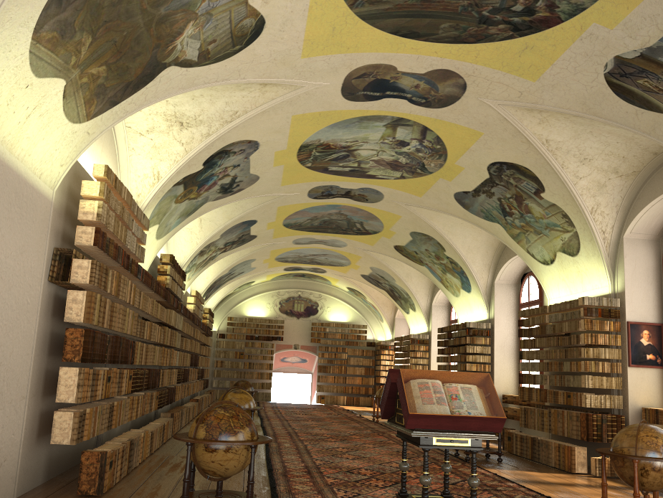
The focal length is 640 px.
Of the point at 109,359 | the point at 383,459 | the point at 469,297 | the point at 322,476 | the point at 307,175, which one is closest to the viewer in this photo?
the point at 109,359

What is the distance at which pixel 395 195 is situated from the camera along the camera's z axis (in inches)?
777

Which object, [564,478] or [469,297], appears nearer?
[564,478]

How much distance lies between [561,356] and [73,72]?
480 inches

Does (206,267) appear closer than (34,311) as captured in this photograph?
No

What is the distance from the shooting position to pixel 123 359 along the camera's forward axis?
11.6 meters

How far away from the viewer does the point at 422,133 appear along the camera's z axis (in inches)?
583

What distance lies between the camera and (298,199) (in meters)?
20.8

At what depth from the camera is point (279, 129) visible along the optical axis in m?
14.1

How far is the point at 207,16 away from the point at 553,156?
823 centimetres

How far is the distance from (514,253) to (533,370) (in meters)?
5.22

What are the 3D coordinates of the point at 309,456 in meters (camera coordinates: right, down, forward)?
(-0.47, 4.58, 13.95)

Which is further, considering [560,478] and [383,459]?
[383,459]

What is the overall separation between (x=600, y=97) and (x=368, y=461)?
28.3ft

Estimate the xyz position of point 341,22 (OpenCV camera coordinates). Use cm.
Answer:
(16, -358, 1013)

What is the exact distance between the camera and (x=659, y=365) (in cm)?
1410

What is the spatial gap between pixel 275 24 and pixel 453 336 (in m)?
16.3

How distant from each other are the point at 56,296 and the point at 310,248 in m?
20.2

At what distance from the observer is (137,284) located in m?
13.7

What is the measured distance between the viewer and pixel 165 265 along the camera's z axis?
56.3 feet

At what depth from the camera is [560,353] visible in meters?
15.1

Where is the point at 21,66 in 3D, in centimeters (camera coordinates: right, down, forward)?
(-328, -193, 674)

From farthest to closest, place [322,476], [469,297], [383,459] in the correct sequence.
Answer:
[469,297] → [383,459] → [322,476]
